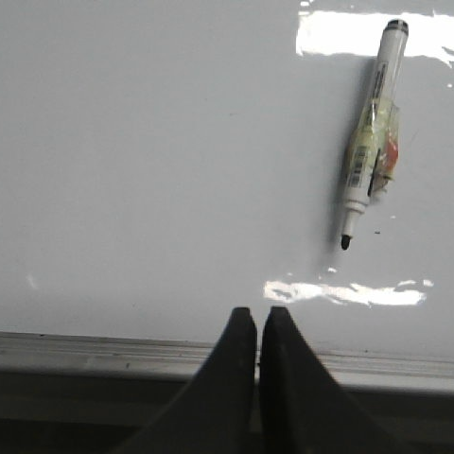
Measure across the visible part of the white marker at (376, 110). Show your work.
Physical size ~ 13.5 cm
Opposite edges: (342, 246), (399, 20)
Size in pixels = sqrt((399 - 342)**2 + (246 - 20)**2) = 233 px
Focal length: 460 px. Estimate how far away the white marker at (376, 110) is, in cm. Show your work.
Distance from the camera = focal length * physical size / size in pixels = 460 * 13.5 / 233 = 26.7 cm
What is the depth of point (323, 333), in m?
0.26
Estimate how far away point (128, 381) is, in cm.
23.8
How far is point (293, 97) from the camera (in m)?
0.28
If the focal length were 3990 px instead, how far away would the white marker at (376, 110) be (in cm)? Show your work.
Distance from the camera = focal length * physical size / size in pixels = 3990 * 13.5 / 233 = 231.2 cm
